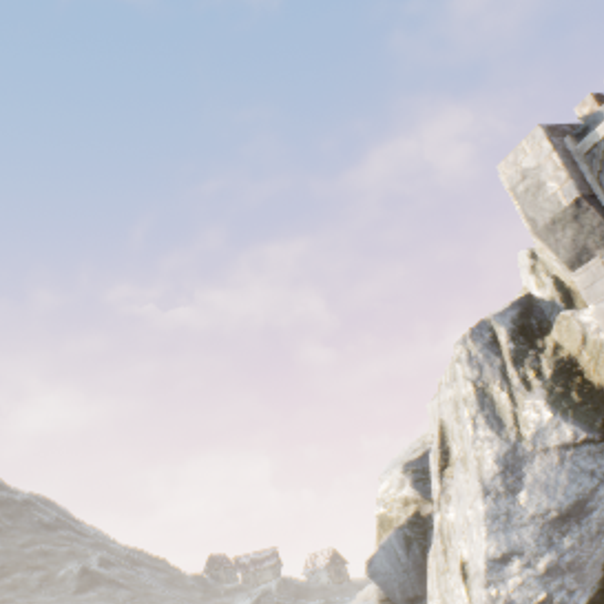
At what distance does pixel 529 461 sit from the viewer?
19086mm

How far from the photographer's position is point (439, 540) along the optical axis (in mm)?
23050

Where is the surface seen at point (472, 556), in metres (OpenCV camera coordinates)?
(4.04, 6.53, 20.27)

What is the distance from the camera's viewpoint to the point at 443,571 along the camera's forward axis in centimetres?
2312

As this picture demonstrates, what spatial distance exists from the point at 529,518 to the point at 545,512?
41cm

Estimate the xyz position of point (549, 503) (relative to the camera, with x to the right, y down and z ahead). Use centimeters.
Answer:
(545, 465, 1865)

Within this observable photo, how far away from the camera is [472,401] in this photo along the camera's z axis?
21.1 meters

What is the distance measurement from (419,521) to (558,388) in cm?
996

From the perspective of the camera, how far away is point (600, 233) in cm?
1605

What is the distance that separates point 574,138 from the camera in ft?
54.3

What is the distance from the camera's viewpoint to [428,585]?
1026 inches

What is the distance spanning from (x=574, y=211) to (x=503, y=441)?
6.46m

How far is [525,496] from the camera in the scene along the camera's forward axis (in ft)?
62.3

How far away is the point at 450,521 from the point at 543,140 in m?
11.5

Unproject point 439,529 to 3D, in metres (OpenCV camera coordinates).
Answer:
(3.71, 6.78, 23.23)

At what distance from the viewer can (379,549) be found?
2770 cm

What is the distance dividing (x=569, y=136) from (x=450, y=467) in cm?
1163
